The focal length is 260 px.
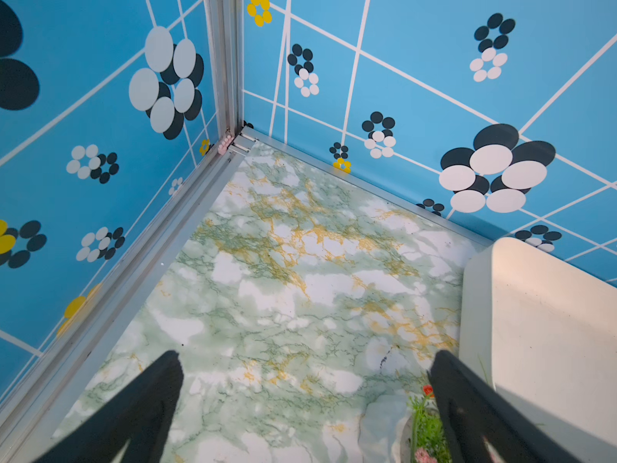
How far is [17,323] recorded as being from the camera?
26.5cm

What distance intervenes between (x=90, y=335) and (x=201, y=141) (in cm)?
31.9

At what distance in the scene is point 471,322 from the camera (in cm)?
37.6

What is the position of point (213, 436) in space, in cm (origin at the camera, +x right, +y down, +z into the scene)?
(-10.4, 20.8, 29.0)

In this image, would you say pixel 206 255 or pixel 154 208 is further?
pixel 154 208

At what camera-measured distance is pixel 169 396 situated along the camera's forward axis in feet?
0.298

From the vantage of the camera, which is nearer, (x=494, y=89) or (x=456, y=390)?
(x=456, y=390)

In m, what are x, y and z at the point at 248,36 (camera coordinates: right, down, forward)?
(-0.093, -0.285, 0.384)

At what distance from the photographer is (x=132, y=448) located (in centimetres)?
7.9

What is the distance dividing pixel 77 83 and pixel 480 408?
339 mm

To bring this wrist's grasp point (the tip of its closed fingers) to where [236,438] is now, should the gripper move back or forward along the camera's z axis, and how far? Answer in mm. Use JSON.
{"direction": "forward", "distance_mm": 197}

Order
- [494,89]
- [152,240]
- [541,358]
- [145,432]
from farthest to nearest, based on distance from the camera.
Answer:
[541,358] > [152,240] > [494,89] > [145,432]

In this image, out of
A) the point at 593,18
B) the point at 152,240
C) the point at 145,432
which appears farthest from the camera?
the point at 152,240

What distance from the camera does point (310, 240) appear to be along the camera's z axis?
16.52 inches

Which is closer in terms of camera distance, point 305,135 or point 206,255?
point 206,255

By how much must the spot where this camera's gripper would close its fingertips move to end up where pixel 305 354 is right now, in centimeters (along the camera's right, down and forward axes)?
(-0.2, 10.4, 24.9)

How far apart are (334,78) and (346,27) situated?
66mm

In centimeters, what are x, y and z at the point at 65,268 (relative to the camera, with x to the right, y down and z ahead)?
(-28.3, 3.9, 29.5)

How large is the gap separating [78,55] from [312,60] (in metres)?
0.285

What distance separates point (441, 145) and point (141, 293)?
0.486 meters

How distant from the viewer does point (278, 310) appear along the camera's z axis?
0.363m

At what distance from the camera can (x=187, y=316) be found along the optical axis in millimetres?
334

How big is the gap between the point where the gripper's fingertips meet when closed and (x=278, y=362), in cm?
26.4

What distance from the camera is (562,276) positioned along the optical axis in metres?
0.421

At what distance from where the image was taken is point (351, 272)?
0.411 m

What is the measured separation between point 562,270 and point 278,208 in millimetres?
450

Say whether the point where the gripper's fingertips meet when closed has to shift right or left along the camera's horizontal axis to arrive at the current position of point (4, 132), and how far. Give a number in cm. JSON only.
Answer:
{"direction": "left", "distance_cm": 22.9}
